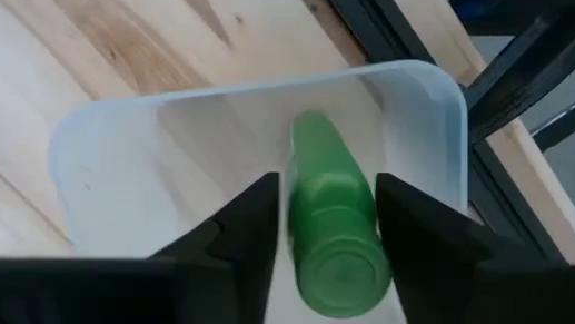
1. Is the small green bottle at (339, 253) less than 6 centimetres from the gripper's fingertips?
Yes
